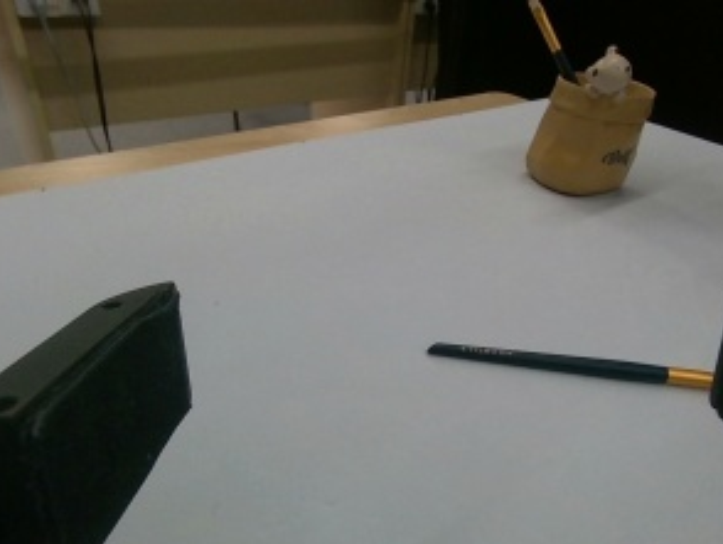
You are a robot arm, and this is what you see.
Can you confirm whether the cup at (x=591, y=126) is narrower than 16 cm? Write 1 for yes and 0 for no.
1
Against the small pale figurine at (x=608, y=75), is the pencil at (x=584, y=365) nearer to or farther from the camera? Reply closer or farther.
closer
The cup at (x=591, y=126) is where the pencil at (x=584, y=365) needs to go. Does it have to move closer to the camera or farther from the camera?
farther
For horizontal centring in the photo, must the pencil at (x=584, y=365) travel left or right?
left
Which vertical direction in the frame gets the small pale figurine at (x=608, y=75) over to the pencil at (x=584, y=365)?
down
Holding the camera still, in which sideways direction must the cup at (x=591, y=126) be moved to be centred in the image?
left
